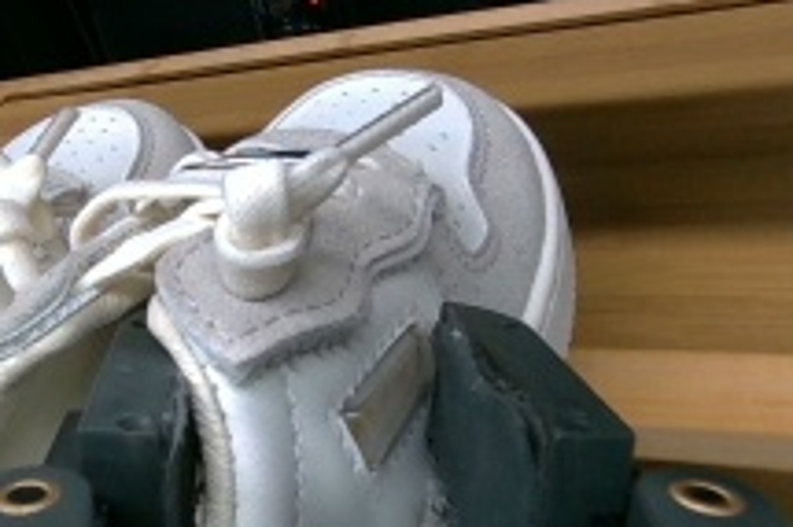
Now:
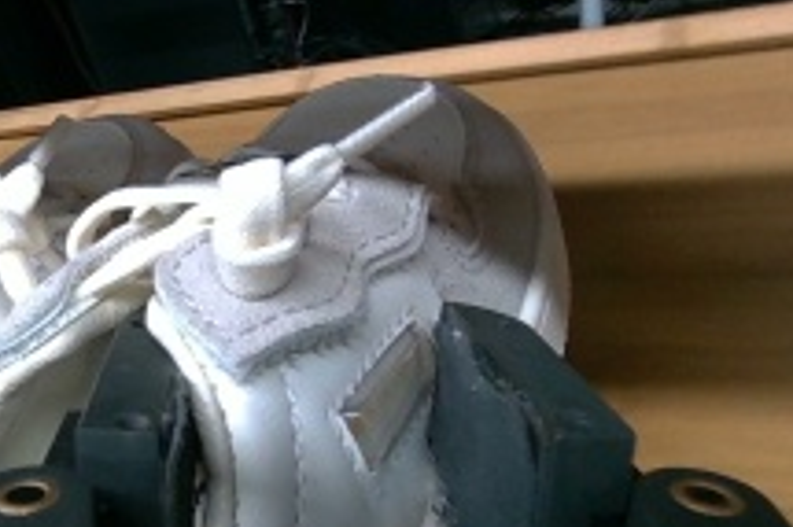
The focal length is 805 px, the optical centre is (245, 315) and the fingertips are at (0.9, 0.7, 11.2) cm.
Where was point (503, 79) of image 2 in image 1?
[514, 34]
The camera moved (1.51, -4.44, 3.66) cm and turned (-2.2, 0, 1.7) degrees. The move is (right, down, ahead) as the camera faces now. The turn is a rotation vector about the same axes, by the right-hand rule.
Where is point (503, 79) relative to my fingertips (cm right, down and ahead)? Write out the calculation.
In image 1: (514, 34)
Lens distortion: small
Corrected for the turn = (514, 34) rotated by (2.2, 0, -1.7) degrees = (509, -9)
Disparity in y = -9 - 79 = -88 px
Pixels from centre = -9 - 315 = -324 px
Depth = (focal length * move down - pixels from centre * move ahead) / disparity = (805 * (-4.44) - (-324) * 3.66) / (-88) = (-3574.2 - (-1185.84)) / (-88) = -2388.36 / (-88) = 27.1 cm
Right of the camera = (x - centre x) * depth / focal length = (503 - 245) * 27.1 / 805 = 8.7 cm
Down from the camera = (y - centre y) * depth / focal length = (79 - 315) * 27.1 / 805 = -7.9 cm
From the fingertips = (right, down, depth) - fingertips = (8.7, -7.9, 27.1) - (0.9, 0.7, 11.2) = (7.8, -8.6, 15.9) cm
Between the fingers? no
